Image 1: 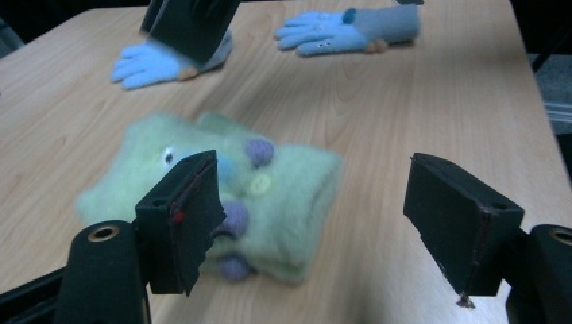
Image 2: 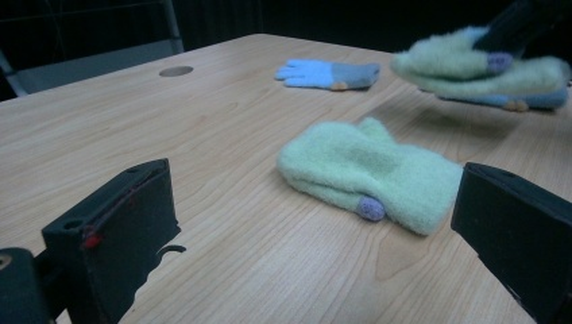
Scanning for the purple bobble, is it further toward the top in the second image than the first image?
No
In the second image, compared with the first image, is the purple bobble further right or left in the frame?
Right
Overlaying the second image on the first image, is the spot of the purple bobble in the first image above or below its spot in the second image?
Above
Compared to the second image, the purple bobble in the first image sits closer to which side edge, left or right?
Left
